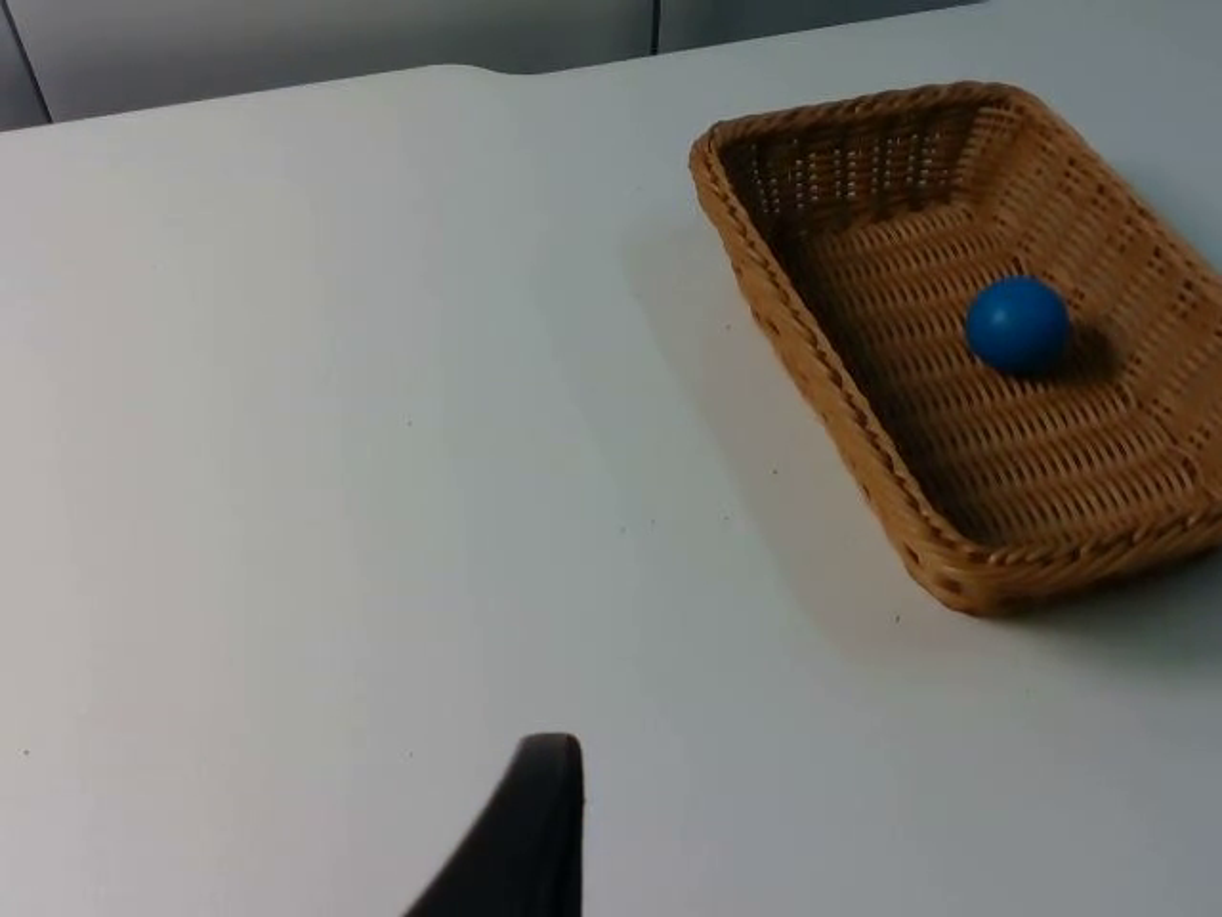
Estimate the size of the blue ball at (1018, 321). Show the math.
True size ≈ 4.5 cm
Endpoints: (1018, 277), (1018, 375)
Size in the image = 375 - 277 = 98 px
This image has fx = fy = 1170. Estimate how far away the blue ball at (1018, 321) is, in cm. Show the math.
Distance from the camera = focal length · true size / size in the image = 1170 · 4.5 / 98 = 53.7 cm
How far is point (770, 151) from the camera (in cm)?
60.0
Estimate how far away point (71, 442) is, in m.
0.533
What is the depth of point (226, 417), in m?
0.546
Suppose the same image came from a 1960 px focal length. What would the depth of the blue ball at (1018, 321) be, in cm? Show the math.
Distance from the camera = focal length · true size / size in the image = 1960 · 4.5 / 98 = 90.0 cm
